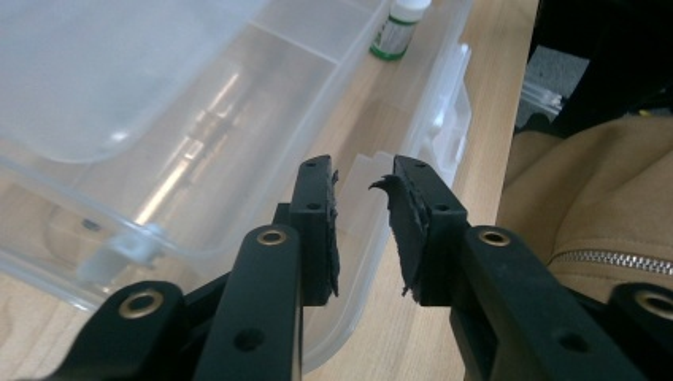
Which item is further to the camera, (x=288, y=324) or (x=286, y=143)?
(x=286, y=143)

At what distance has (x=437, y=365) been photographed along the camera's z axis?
0.697 feet

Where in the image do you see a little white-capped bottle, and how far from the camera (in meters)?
[400, 29], 0.283 meters

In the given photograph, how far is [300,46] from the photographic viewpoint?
30.4cm

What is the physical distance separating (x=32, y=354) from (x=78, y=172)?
108 millimetres

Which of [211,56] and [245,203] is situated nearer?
[245,203]

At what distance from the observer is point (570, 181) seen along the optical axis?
288 mm

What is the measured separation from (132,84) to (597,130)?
39.5cm

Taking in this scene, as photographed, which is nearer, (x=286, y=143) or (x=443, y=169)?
(x=443, y=169)

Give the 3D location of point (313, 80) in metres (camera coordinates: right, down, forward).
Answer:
(-0.019, -0.093, 0.290)

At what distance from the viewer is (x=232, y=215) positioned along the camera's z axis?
0.753ft

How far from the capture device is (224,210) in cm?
23.0

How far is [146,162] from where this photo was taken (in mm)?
235

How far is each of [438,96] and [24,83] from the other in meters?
0.282

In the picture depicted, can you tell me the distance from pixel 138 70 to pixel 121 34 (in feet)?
0.130

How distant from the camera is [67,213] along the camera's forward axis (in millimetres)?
213

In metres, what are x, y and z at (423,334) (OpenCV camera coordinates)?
(0.055, 0.091, 0.219)

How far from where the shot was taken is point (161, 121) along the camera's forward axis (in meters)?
0.250
